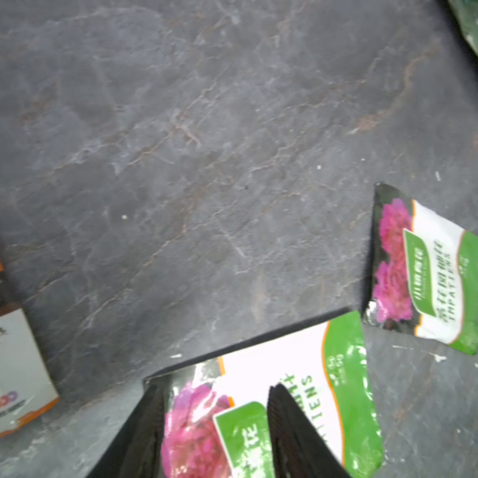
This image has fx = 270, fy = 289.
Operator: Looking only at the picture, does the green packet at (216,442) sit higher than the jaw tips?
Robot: No
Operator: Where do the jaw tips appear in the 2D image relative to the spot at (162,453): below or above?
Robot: Above
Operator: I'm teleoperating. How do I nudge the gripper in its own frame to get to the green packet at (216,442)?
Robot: Right by 0.1 centimetres, down by 6.2 centimetres, forward by 1.8 centimetres
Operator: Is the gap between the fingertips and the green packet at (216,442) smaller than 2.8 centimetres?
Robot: No
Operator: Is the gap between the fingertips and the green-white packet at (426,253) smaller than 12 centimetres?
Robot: No
